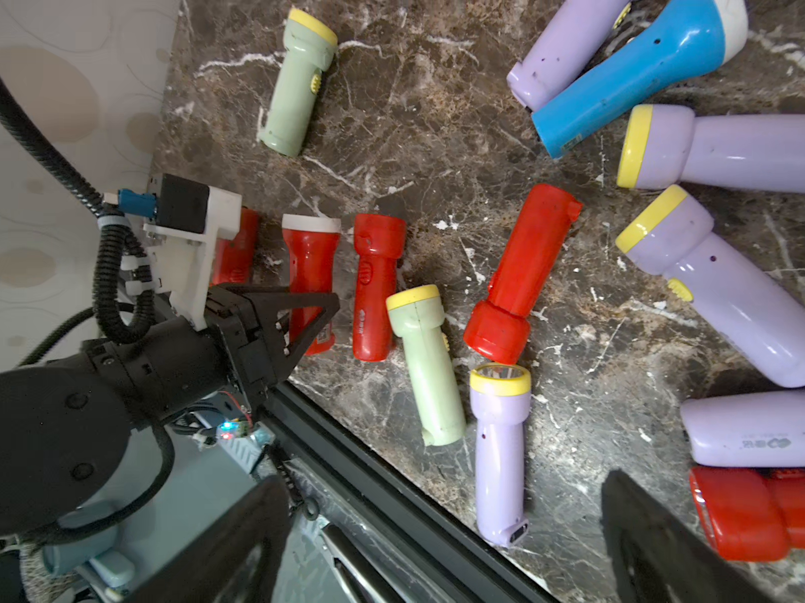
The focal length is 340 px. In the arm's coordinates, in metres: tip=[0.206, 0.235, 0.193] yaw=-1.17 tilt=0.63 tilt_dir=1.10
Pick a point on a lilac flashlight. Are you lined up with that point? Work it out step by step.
Lilac flashlight: at (497, 382)
Spot straight below the gripper: (546, 370)
Error right in the picture ≈ -0.027 m
Error up in the picture ≈ -0.003 m
Picture right, in the arm's axes = (cos(yaw), sin(yaw)) = (cos(-1.17), sin(-1.17)) = (0.390, -0.921)
Picture up, in the arm's axes = (-sin(yaw), cos(yaw)) = (0.921, 0.390)
Move = error right × picture right + error up × picture up = -0.027 × (0.390, -0.921) + (-0.003) × (0.921, 0.390) = (-0.013, 0.024) m
Target = tip + move = (0.206, 0.235) + (-0.013, 0.024) = (0.193, 0.259) m
Length of the move = √((-0.013)² + 0.024²) = 0.027 m
Lined up (within 0.02 m)? 0.027 ≥ 0.02, so no
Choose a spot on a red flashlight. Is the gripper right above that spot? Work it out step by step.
Red flashlight: at (497, 329)
Spot straight below the gripper: (546, 370)
Error right in the picture ≈ -0.027 m
Error up in the picture ≈ 0.031 m
Picture right, in the arm's axes = (cos(yaw), sin(yaw)) = (cos(-1.17), sin(-1.17)) = (0.390, -0.921)
Picture up, in the arm's axes = (-sin(yaw), cos(yaw)) = (0.921, 0.390)
Move = error right × picture right + error up × picture up = -0.027 × (0.390, -0.921) + 0.031 × (0.921, 0.390) = (0.018, 0.037) m
Target = tip + move = (0.206, 0.235) + (0.018, 0.037) = (0.224, 0.272) m
Length of the move = √(0.018² + 0.037²) = 0.041 m
Lined up (within 0.02 m)? 0.041 ≥ 0.02, so no
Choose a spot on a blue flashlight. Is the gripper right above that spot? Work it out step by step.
Blue flashlight: at (695, 36)
Spot straight below the gripper: (546, 370)
Error right in the picture ≈ 0.084 m
Error up in the picture ≈ 0.187 m
Picture right, in the arm's axes = (cos(yaw), sin(yaw)) = (cos(-1.17), sin(-1.17)) = (0.390, -0.921)
Picture up, in the arm's axes = (-sin(yaw), cos(yaw)) = (0.921, 0.390)
Move = error right × picture right + error up × picture up = 0.084 × (0.390, -0.921) + 0.187 × (0.921, 0.390) = (0.205, -0.004) m
Target = tip + move = (0.206, 0.235) + (0.205, -0.004) = (0.411, 0.231) m
Length of the move = √(0.205² + (-0.004)²) = 0.205 m
Lined up (within 0.02 m)? 0.205 ≥ 0.02, so no
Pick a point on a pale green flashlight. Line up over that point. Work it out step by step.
Pale green flashlight: at (310, 38)
Spot straight below the gripper: (546, 370)
Error right in the picture ≈ -0.211 m
Error up in the picture ≈ 0.277 m
Picture right, in the arm's axes = (cos(yaw), sin(yaw)) = (cos(-1.17), sin(-1.17)) = (0.390, -0.921)
Picture up, in the arm's axes = (-sin(yaw), cos(yaw)) = (0.921, 0.390)
Move = error right × picture right + error up × picture up = -0.211 × (0.390, -0.921) + 0.277 × (0.921, 0.390) = (0.173, 0.302) m
Target = tip + move = (0.206, 0.235) + (0.173, 0.302) = (0.379, 0.537) m
Length of the move = √(0.173² + 0.302²) = 0.348 m
Lined up before the move (within 0.02 m)? 0.348 ≥ 0.02, so no
